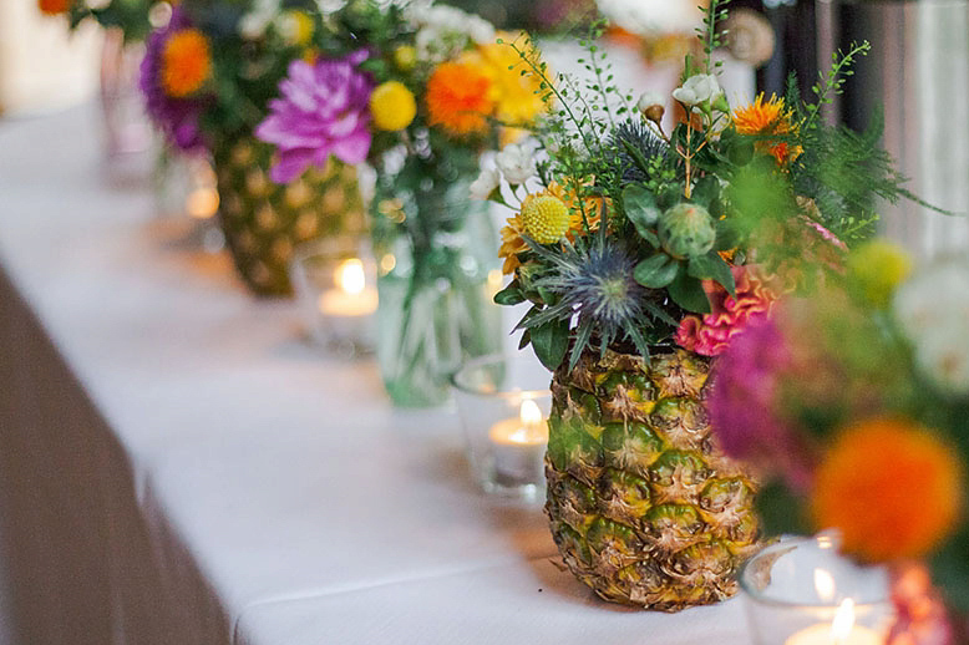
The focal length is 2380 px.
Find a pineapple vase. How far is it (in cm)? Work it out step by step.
Pixel: (645, 481)
Endpoints: (604, 353), (685, 607)
Apparent size = √((685 - 604)² + (607 - 353)²) = 267 px
Real size ≈ 12.4 cm
Depth = focal length · real size / apparent size = 2380 · 12.4 / 267 = 110.5 cm
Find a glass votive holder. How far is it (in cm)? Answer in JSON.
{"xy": [816, 633], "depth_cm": 99.0}
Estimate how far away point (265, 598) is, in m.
1.184
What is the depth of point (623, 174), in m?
1.100
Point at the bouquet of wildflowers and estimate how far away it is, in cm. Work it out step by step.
Pixel: (674, 203)
Endpoints: (503, 257), (877, 141)
Apparent size = √((877 - 503)² + (257 - 141)²) = 392 px
Real size ≈ 17.8 cm
Depth = focal length · real size / apparent size = 2380 · 17.8 / 392 = 108.1 cm
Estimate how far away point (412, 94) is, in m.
1.419
